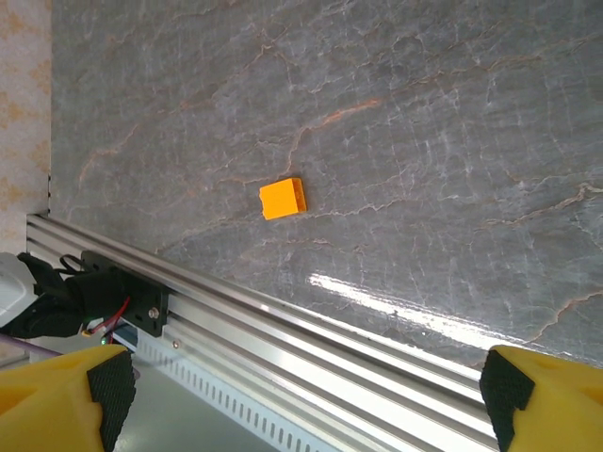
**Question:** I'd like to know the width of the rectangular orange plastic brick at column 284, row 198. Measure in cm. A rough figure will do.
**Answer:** 4

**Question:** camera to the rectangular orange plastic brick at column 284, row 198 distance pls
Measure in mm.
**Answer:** 335

